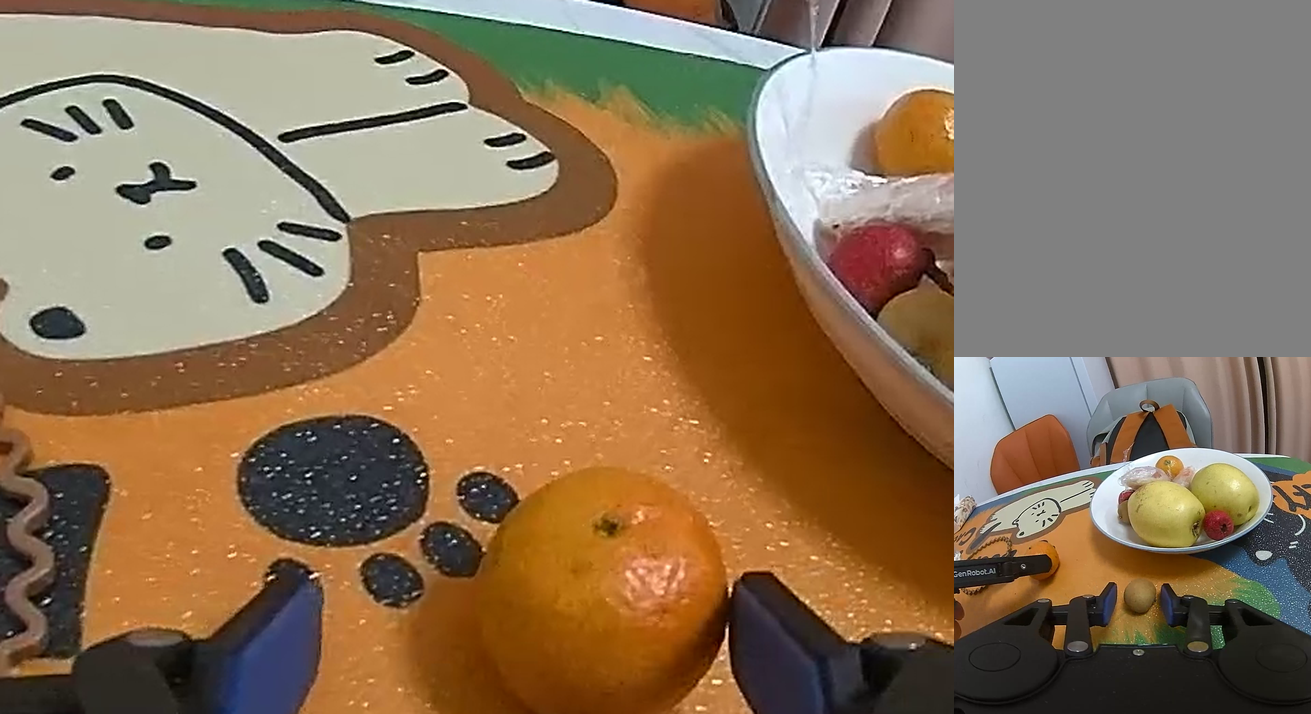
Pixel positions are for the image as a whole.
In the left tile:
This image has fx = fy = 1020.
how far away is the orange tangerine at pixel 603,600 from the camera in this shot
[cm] 14.8 centimetres.
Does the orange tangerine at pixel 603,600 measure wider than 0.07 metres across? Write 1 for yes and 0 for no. 0
